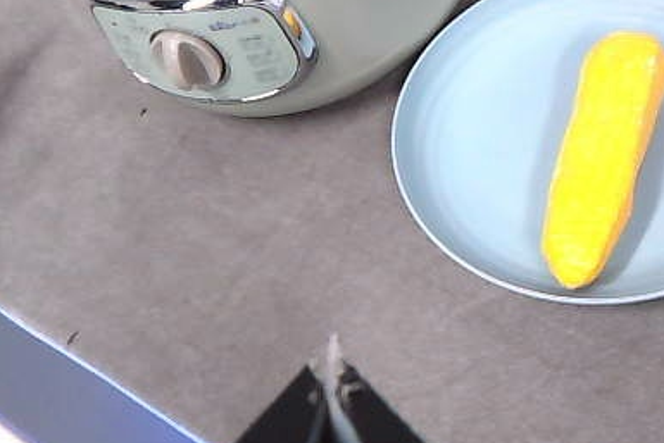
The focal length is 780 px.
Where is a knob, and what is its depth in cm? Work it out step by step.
Position in the image: (187, 57)
Endpoints: (168, 29), (209, 87)
Span in the image = sqrt((209 - 168)^2 + (87 - 29)^2) = 71 px
True span: about 3.5 cm
Depth = focal length * true span / span in the image = 780 * 3.5 / 71 = 38.5 cm
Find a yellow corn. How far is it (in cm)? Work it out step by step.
Position in the image: (628, 69)
Endpoints: (564, 284), (637, 34)
Span in the image = sqrt((637 - 564)^2 + (284 - 34)^2) = 260 px
True span: about 12.8 cm
Depth = focal length * true span / span in the image = 780 * 12.8 / 260 = 38.4 cm
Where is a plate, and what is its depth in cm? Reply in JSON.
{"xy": [485, 97], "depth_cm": 42.9}
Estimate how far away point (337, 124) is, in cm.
45.9
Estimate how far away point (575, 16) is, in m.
0.430
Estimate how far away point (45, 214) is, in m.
0.496
